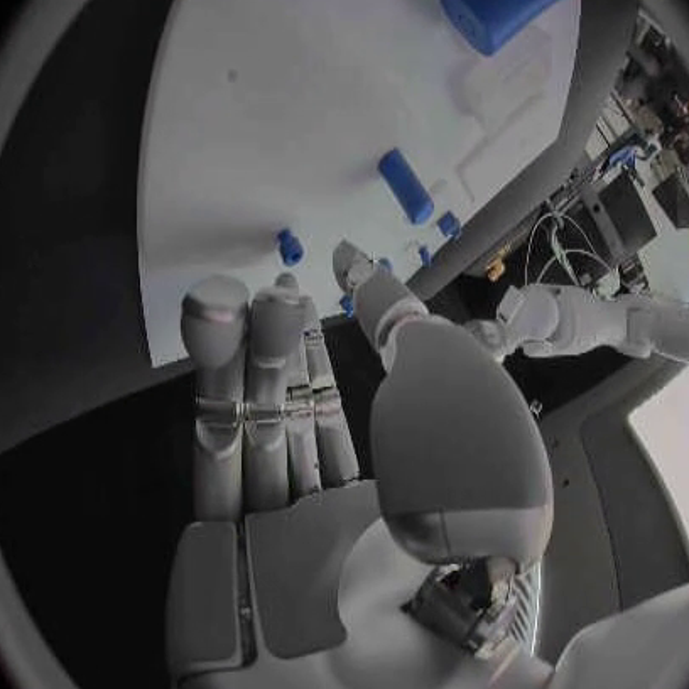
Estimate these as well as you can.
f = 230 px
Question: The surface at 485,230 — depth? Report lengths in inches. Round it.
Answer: Around 17 in

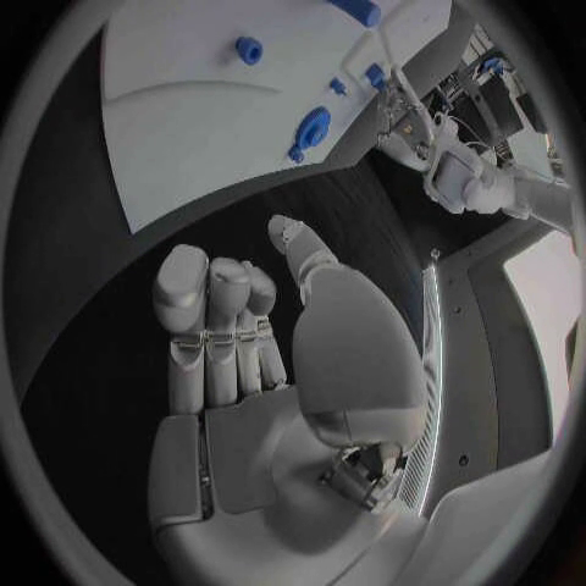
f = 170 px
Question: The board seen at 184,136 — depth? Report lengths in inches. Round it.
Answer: Around 4 in

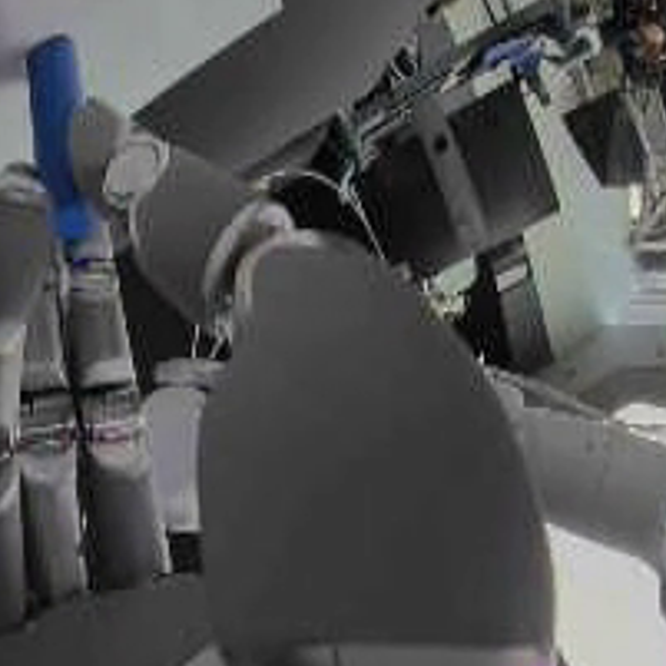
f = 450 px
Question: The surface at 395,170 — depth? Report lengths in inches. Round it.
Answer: Around 46 in

